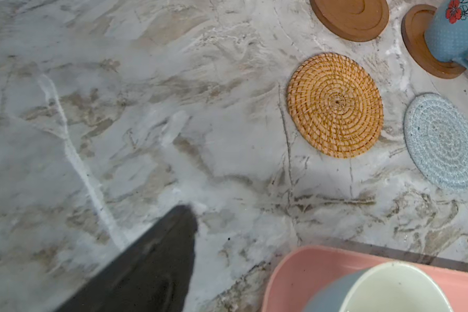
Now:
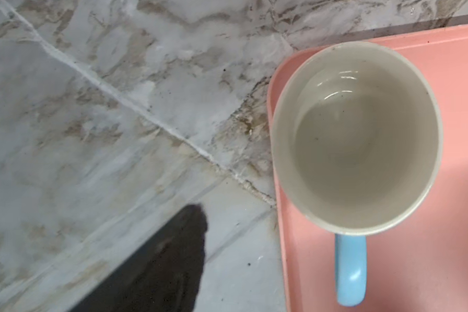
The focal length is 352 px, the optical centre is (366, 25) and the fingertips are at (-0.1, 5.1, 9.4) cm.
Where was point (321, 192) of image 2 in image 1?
out of view
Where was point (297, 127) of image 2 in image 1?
out of view
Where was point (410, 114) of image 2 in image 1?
out of view
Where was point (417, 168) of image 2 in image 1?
out of view
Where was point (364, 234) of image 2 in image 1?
out of view
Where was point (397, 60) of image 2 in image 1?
[438, 297]
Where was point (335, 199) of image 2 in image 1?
out of view
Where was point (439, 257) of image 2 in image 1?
out of view
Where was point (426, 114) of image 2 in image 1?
out of view
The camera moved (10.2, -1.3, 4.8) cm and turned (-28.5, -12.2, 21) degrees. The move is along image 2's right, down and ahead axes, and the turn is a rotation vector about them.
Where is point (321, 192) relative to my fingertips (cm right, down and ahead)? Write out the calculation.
Match in image 1: out of view, so can't triangulate
Depth by eye ~ 17.1 cm
Right of the camera ~ -2.2 cm
Down from the camera ~ 7.5 cm
From the fingertips = (right, down, depth) - fingertips = (-2.2, 7.5, 17.1) - (-0.1, 5.1, 9.4) = (-2.1, 2.4, 7.7) cm
Between the fingers? no
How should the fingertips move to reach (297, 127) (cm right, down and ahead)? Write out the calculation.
Match in image 1: out of view, so can't triangulate
Depth by eye ~ 17.9 cm
Right of the camera ~ -3.5 cm
Down from the camera ~ 4.8 cm
From the fingertips = (right, down, depth) - fingertips = (-3.5, 4.8, 17.9) - (-0.1, 5.1, 9.4) = (-3.4, -0.3, 8.5) cm
Between the fingers? no
